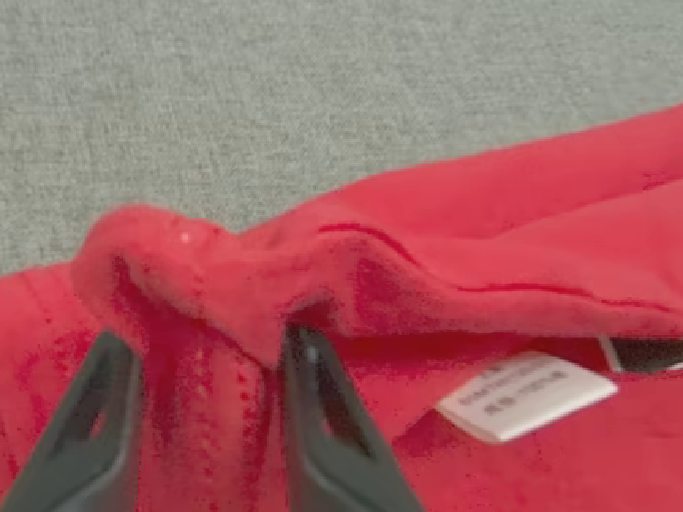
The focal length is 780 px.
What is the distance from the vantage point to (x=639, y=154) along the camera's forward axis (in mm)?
199

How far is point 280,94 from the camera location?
0.190 m

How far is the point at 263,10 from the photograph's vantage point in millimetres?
204

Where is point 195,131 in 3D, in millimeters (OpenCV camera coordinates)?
(-33, -28, 173)

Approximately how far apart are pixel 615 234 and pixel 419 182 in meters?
0.041

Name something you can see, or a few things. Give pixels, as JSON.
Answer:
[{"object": "small white label", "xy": [522, 397]}, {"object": "bunched red hem", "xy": [190, 269]}]

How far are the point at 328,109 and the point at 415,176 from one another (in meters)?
0.036

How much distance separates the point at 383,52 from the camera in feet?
0.701

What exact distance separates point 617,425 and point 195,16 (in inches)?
5.38

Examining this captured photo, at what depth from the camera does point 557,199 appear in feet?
0.599

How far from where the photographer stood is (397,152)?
19.7 cm

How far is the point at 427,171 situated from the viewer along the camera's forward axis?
0.173 meters

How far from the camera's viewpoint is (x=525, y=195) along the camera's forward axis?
0.589ft

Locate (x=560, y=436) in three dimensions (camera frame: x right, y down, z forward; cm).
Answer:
(4.5, 3.8, 17.1)
